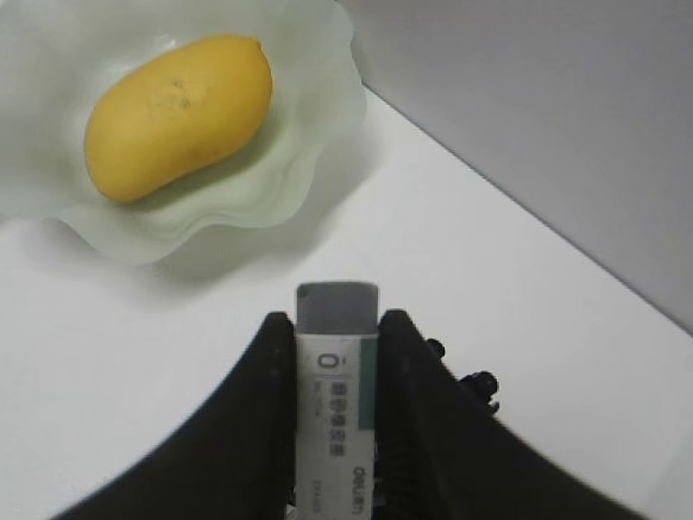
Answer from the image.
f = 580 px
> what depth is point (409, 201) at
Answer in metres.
0.361 m
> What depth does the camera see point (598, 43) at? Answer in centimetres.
24.9 cm
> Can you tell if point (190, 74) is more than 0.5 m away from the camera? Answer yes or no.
no
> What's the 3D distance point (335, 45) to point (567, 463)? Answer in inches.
10.4 in
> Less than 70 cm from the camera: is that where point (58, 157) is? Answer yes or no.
yes
